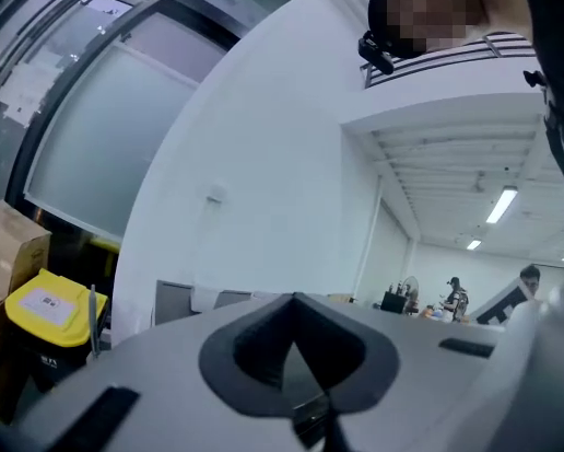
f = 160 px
Seen from the camera, of the spot at (359, 212) and the spot at (245, 207) the further one is the spot at (359, 212).
From the viewpoint of this photo, the spot at (248, 208) is 98 cm away.
Seen from the camera, the spot at (256, 221) lies at a depth of 102 cm.
The spot at (257, 73) appears at a camera distance of 83 cm.
For the spot at (224, 219) versus the spot at (375, 261), the deeper object is the spot at (375, 261).
Taking depth into account, the spot at (257, 73) and the spot at (248, 208) are 90 cm apart.
